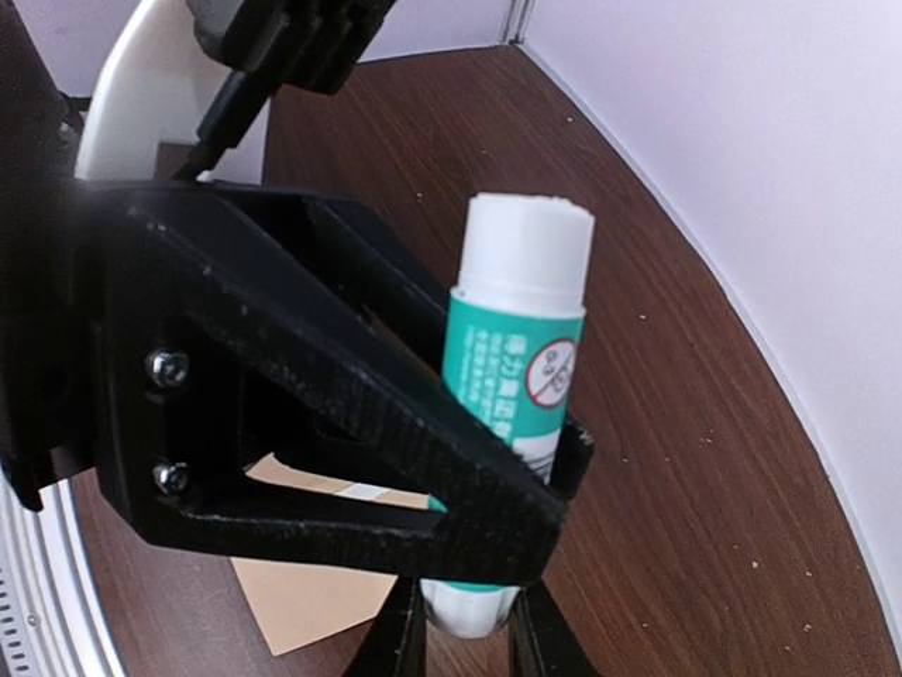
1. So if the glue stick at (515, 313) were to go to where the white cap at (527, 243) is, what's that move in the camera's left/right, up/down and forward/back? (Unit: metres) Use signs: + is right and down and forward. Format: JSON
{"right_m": 0.001, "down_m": -0.009, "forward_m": -0.002}
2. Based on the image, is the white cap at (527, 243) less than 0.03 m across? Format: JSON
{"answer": true}
